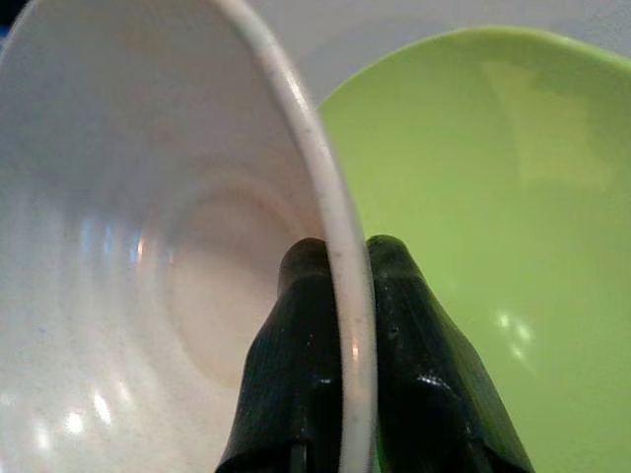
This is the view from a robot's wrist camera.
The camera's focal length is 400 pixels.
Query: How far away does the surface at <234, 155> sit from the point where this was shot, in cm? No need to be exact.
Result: About 12cm
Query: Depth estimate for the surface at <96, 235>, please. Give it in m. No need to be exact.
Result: About 0.15m
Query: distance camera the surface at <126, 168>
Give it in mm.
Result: About 142mm
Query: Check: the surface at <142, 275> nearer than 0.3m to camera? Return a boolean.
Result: True
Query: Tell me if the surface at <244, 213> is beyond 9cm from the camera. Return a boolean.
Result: True
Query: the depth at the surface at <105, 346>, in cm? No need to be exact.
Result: About 15cm
